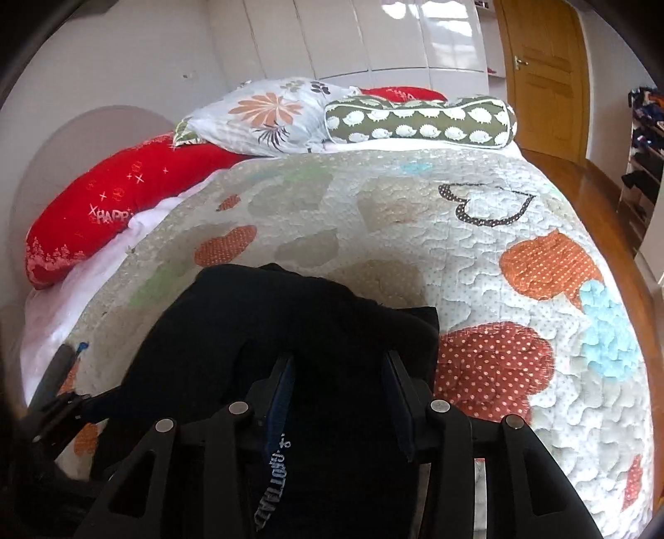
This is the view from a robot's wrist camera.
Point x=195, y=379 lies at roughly 12.3 cm from the camera.
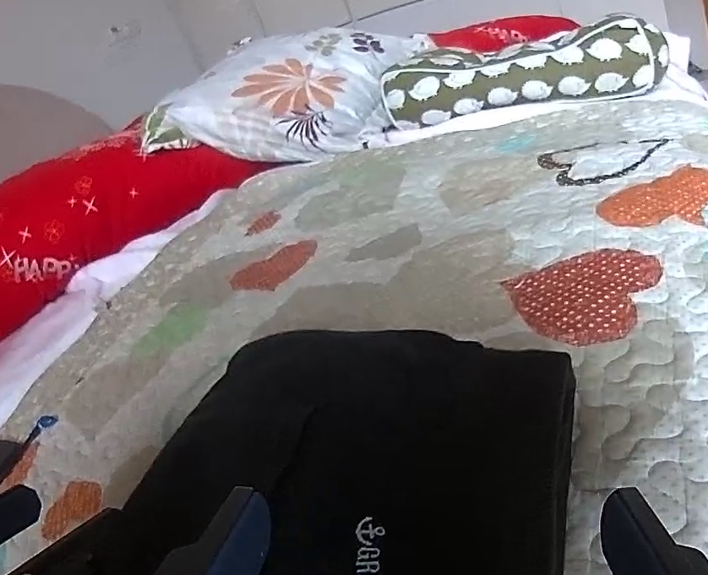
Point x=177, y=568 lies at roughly 8.0 cm from the camera.
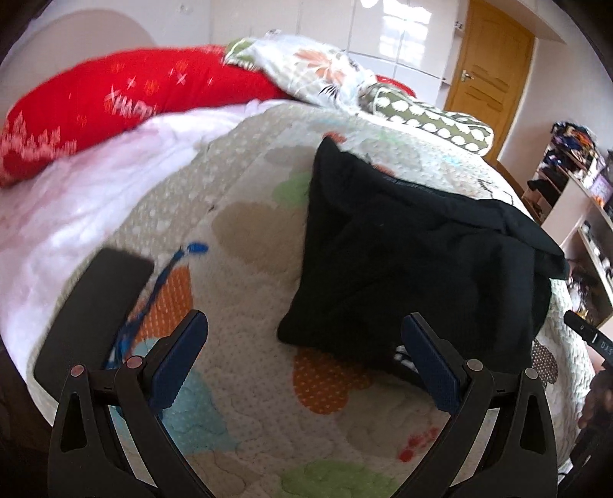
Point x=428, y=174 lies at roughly 37.0 cm from the camera.
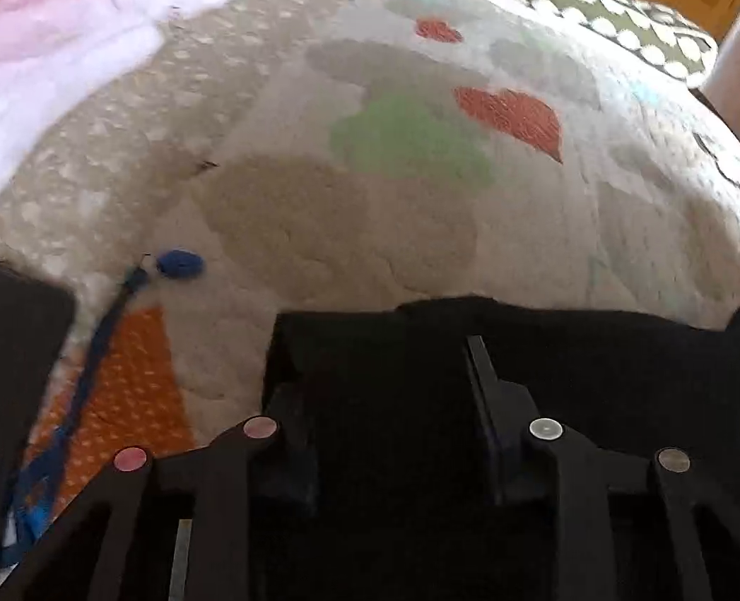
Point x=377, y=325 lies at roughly 13.7 cm from the camera.
